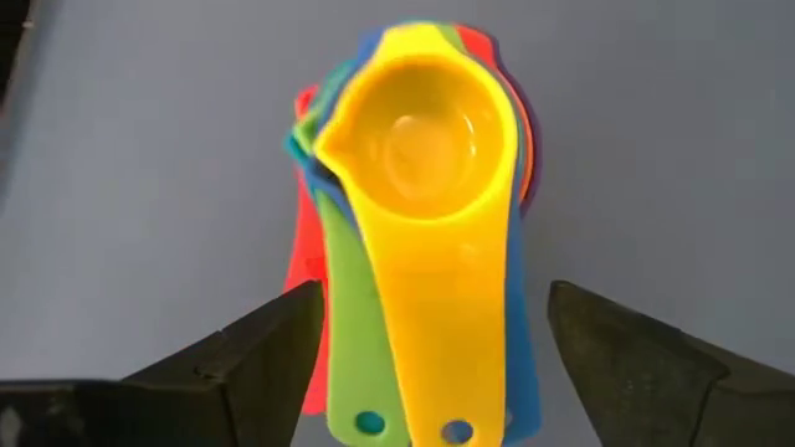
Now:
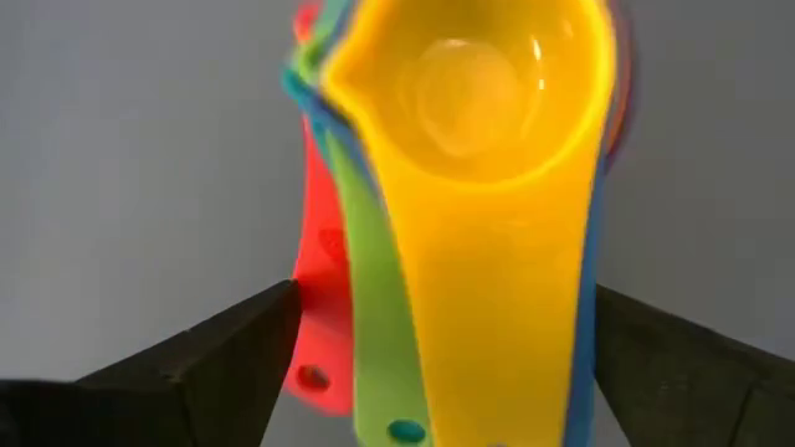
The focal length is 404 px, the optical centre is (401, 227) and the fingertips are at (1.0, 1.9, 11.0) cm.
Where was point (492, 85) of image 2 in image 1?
[438, 151]
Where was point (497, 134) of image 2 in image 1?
[442, 186]
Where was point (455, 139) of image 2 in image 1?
[413, 190]
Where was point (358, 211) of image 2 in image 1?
[338, 244]
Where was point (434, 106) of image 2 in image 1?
[397, 166]
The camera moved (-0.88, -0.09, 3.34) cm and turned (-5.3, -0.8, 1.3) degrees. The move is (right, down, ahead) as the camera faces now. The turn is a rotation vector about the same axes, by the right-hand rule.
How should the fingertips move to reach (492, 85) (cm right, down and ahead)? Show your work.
Same point in image 1: (438, 151)
Lens distortion: small
Without the rotation = (438, 151) rotated by (5.3, 0.8, -1.3) degrees = (442, 110)
Disparity in x = 442 - 492 = -50 px
Pixels from centre = 442 - 401 = 41 px
Depth = (focal length × move right - pixels from centre × move ahead) / disparity = (404 × (-0.88) - 41 × 3.34) / (-50) = (-355.52 - 136.94) / (-50) = -492.46 / (-50) = 9.8 cm
Right of the camera = (x - centre x) × depth / focal length = (492 - 401) × 9.8 / 404 = 2.2 cm
Down from the camera = (y - centre y) × depth / focal length = (85 - 227) × 9.8 / 404 = -3.4 cm
From the fingertips = (right, down, depth) - fingertips = (2.2, -3.4, 9.8) - (1.0, 1.9, 11.0) = (1.2, -5.3, -1.2) cm
Between the fingers? no
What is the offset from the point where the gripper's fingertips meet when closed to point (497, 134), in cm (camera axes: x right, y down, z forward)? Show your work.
Same point in image 1: (442, 186)
Lens distortion: small
Without the rotation = (442, 186) rotated by (5.3, 0.8, -1.3) degrees = (447, 147)
Disparity in x = 447 - 497 = -50 px
Pixels from centre = 447 - 401 = 46 px
Depth = (focal length × move right - pixels from centre × move ahead) / disparity = (404 × (-0.88) - 46 × 3.34) / (-50) = (-355.52 - 153.64) / (-50) = -509.16 / (-50) = 10.2 cm
Right of the camera = (x - centre x) × depth / focal length = (497 - 401) × 10.2 / 404 = 2.4 cm
Down from the camera = (y - centre y) × depth / focal length = (134 - 227) × 10.2 / 404 = -2.3 cm
From the fingertips = (right, down, depth) - fingertips = (2.4, -2.3, 10.2) - (1.0, 1.9, 11.0) = (1.4, -4.2, -0.8) cm
Between the fingers? no
